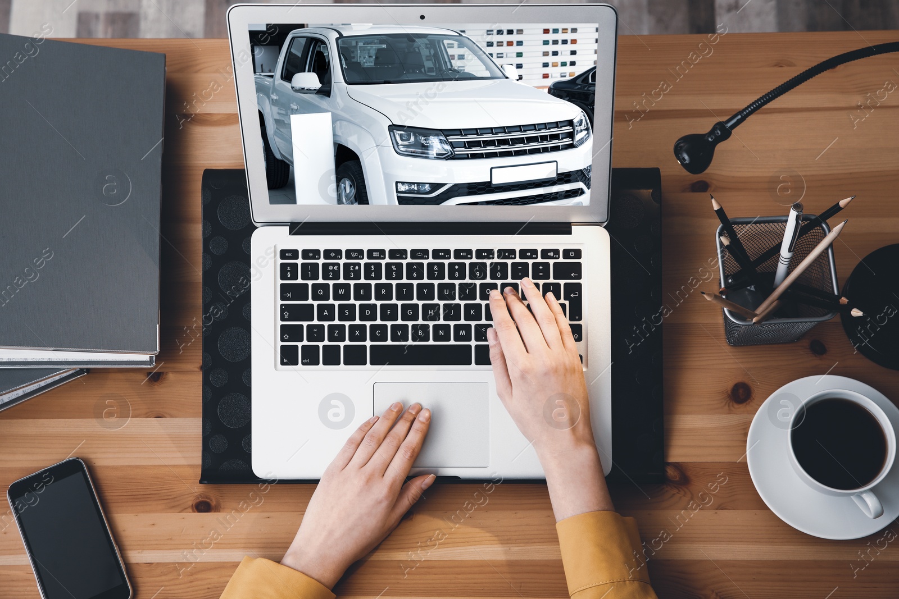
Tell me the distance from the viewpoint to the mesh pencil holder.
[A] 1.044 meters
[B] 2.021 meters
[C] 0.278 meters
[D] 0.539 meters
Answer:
[D]
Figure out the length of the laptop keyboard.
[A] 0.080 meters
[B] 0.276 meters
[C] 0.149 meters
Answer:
[B]
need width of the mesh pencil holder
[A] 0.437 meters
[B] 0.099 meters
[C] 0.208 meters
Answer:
[B]
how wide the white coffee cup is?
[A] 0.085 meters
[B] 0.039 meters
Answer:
[A]
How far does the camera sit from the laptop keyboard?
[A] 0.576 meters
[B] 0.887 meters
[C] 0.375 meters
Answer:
[A]
